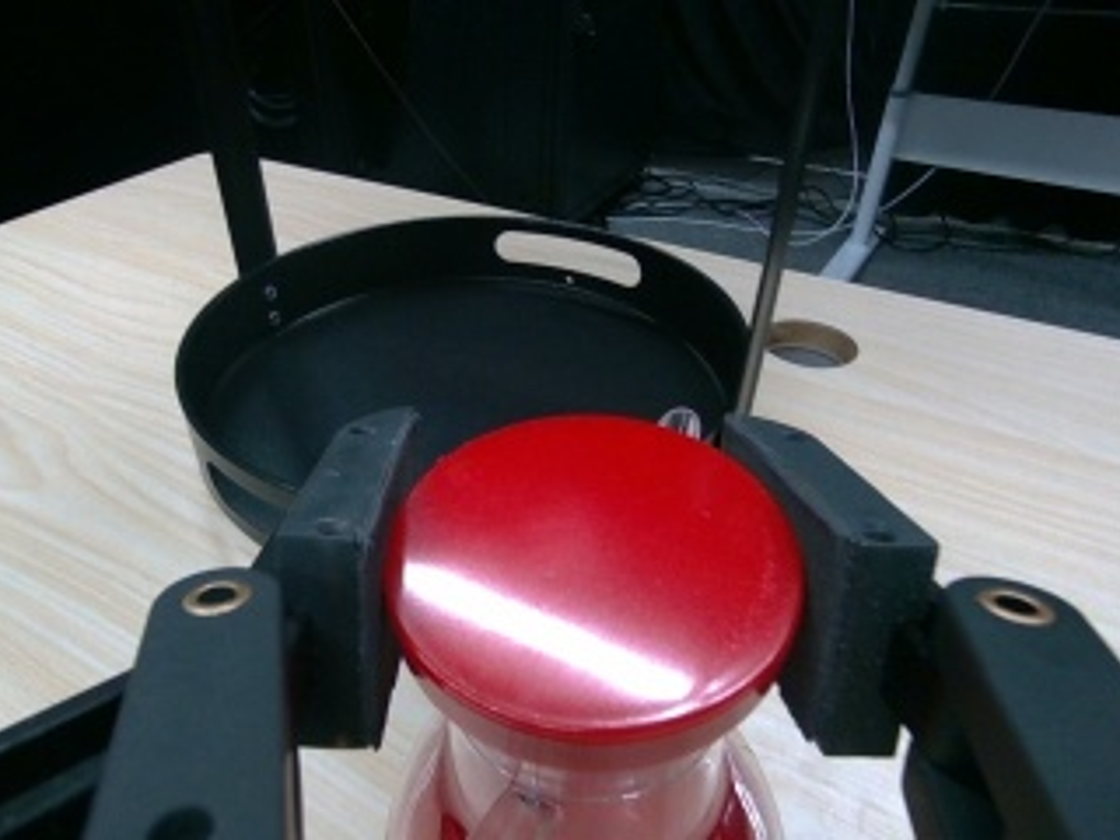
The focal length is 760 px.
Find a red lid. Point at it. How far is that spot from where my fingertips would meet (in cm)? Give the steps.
Where the fingertips would meet: at (559, 463), depth ≈ 11.2 cm
Red lid: at (596, 586), depth ≈ 7.2 cm
Ahead = object depth - fingertip depth = 7.2 - 11.2 = -4.0 cm
Right of the fingertips ≈ 0.0 cm
Down from the fingertips ≈ 0.9 cm
Distance = √(ahead² + right² + down²) = √((-4.0)² + 0.0² + 0.9²) = 4.1 cm
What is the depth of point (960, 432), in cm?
33.9
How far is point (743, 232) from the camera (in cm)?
200.8
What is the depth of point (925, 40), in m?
1.646
